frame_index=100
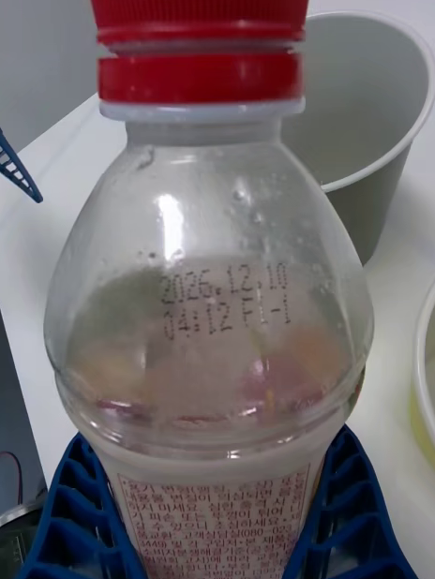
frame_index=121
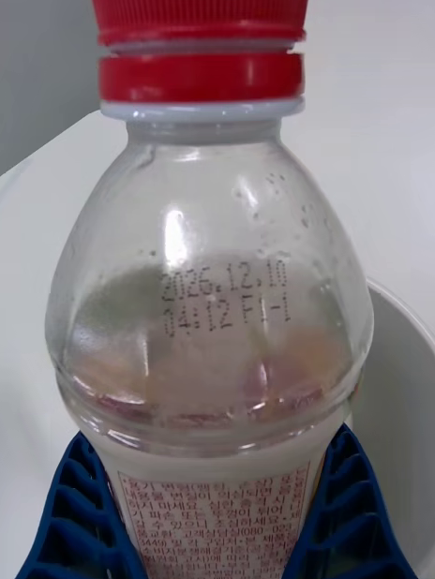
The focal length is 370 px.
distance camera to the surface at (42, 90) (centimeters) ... 75
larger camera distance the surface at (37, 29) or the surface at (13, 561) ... surface at (37, 29)
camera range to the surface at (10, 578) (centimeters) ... 40
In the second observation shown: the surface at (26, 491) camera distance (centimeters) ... 43
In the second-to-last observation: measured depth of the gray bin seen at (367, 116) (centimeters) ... 38
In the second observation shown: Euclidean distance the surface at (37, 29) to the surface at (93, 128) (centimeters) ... 23
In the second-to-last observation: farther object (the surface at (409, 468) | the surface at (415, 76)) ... surface at (409, 468)
